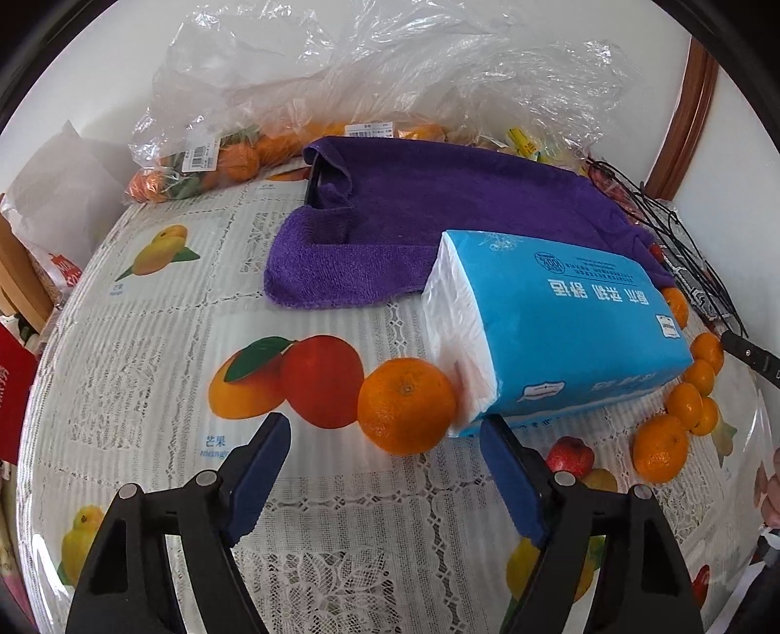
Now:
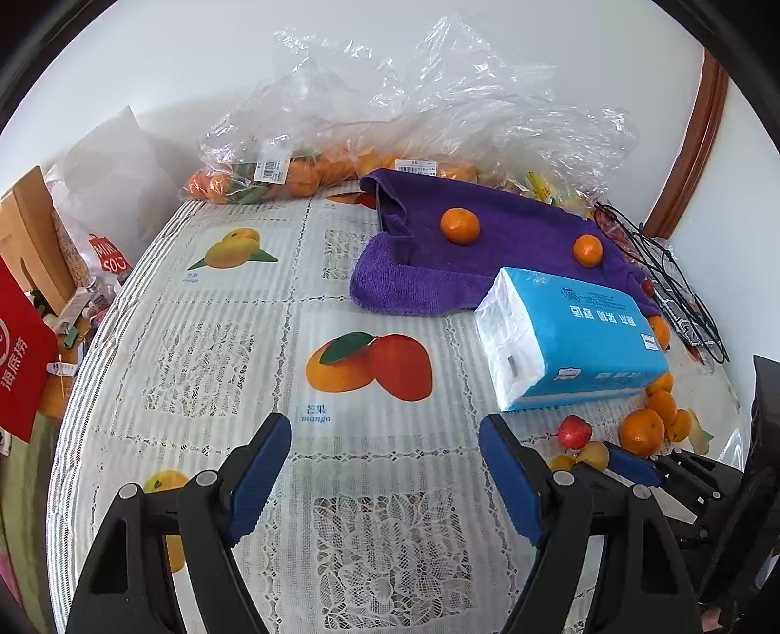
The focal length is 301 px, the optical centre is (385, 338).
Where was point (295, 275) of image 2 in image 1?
[213, 273]
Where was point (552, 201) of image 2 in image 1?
[538, 157]
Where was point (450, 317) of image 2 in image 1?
[396, 305]
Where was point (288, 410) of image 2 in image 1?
[187, 442]
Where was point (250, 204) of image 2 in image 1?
[188, 197]
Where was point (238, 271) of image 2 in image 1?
[159, 276]
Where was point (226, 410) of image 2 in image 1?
[131, 442]
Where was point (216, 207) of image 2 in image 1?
[155, 207]
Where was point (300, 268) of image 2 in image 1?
[219, 264]
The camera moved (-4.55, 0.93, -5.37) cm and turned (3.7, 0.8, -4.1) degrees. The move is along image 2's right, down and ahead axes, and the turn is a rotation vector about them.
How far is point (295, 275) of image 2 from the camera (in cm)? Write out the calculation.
Same point in image 1: (213, 273)
Lens distortion: too large to triangulate
Estimated depth ≈ 23.7 cm
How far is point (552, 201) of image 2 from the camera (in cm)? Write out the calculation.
Same point in image 1: (538, 157)
Lens distortion: too large to triangulate
Estimated depth ≈ 36.6 cm
